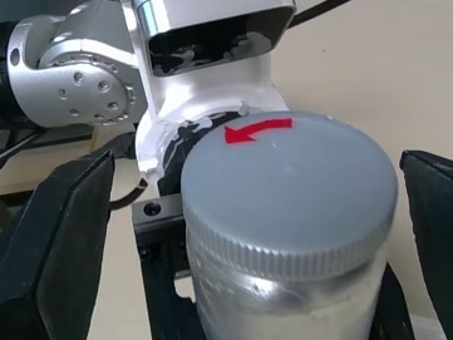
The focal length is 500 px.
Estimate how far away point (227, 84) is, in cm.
17.6
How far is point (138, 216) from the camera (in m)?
0.158
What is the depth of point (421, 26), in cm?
54.4
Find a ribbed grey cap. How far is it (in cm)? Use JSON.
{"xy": [291, 203], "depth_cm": 10.5}
